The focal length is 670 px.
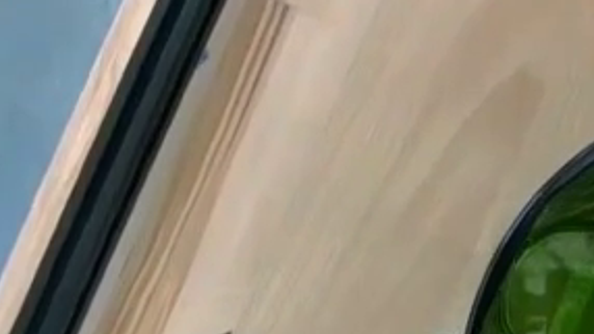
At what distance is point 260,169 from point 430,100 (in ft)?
0.26

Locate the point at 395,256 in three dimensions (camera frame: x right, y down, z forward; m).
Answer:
(0.042, 0.038, 0.284)

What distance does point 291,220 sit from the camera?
0.976ft

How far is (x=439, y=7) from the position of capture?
0.28 metres

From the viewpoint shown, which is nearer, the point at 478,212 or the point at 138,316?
the point at 478,212

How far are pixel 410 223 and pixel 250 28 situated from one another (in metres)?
0.11

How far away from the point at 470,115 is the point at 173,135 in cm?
13.1

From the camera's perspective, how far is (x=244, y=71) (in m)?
0.31

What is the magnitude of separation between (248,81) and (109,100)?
0.06 metres

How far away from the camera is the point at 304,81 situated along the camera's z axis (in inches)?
11.70

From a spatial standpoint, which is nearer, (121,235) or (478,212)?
(478,212)

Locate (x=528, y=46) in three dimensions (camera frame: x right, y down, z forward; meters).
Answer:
(0.097, -0.051, 0.276)

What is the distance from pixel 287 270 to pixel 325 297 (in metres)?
0.02

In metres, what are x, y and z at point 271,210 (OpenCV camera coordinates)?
(-0.010, 0.019, 0.301)

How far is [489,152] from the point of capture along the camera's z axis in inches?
10.88

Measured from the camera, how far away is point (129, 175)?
0.31 meters

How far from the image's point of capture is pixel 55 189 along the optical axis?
1.057 ft

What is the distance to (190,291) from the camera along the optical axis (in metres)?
0.31

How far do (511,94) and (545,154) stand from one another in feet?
0.10

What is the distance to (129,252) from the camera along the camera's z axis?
1.036ft
